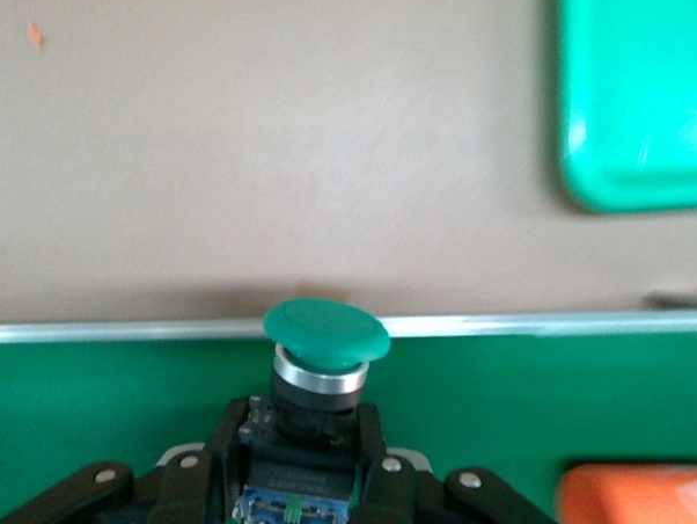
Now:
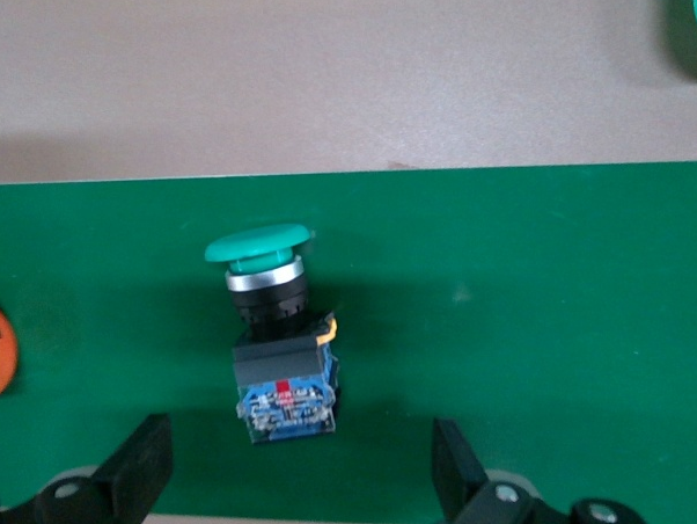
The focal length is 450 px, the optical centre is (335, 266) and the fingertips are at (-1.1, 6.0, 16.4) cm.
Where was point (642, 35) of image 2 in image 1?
[523, 166]
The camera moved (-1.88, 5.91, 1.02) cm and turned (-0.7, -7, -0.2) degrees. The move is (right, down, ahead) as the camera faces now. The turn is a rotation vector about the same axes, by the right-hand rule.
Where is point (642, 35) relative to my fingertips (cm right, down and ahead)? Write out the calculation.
Match in image 1: (523, 166)
Lens distortion: small
With the camera's turn undone = (523, 166) rotated by (0.7, 7, 0.2) degrees = (592, 155)
Parallax in y = 155 - 35 = 120 px
Pixels from centre = 155 - 266 = -111 px
Depth = (focal length * move down - pixels from centre * move ahead) / parallax = (450 * 5.91 - (-111) * 1.02) / 120 = (2659.5 - (-113.22)) / 120 = 2772.72 / 120 = 23.1 cm
Right of the camera: about 16.0 cm
Down from the camera: about -12.0 cm
From the fingertips = (right, down, depth) - fingertips = (16.0, -12.0, 23.1) - (-1.1, 6.0, 16.4) = (17.1, -18.0, 6.7) cm
Between the fingers? no
